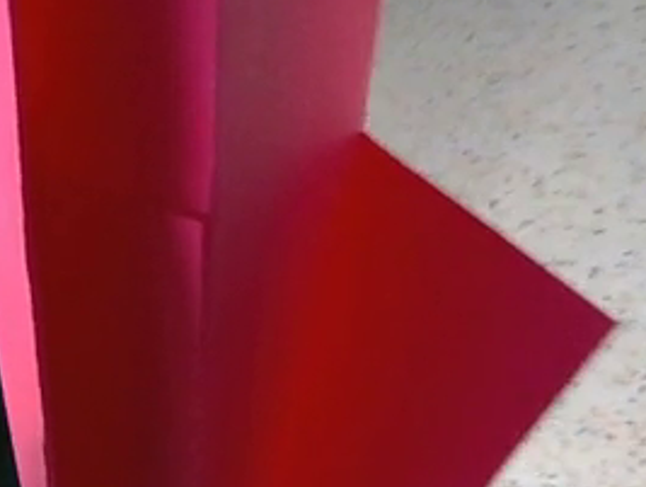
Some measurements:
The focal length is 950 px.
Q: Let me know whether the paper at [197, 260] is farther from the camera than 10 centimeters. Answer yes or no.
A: no
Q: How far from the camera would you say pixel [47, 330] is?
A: 8.5 centimeters
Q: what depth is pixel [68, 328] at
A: 8.5 centimeters
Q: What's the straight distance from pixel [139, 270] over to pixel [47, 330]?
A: 1.1 centimeters
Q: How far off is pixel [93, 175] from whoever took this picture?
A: 8.3 centimeters
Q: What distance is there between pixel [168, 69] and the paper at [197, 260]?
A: 1.7 centimeters
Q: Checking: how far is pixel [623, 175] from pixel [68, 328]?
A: 28.0 centimeters
